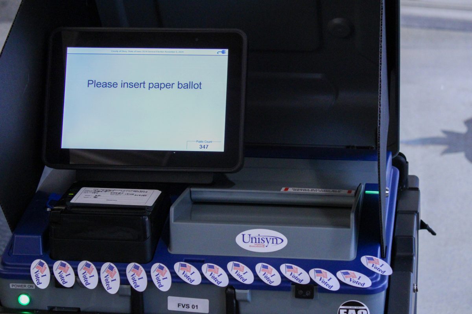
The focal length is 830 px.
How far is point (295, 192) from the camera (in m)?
1.167
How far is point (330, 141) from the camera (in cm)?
134.1
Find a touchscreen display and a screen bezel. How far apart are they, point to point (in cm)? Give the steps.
Touchscreen display: at (144, 99), depth ~ 119.2 cm
Screen bezel: at (146, 156), depth ~ 119.2 cm
Gap across the image ~ 8.2 cm
Depth gap = 119.2 - 119.2 = 0.0 cm
Distance = sqrt(gap across the image**2 + depth gap**2) = sqrt(8.2**2 + 0.0**2) = 8.2 cm
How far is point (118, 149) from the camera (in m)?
1.194
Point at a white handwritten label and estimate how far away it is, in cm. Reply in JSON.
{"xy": [115, 196], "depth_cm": 113.4}
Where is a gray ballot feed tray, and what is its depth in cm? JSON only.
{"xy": [269, 213], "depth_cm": 115.1}
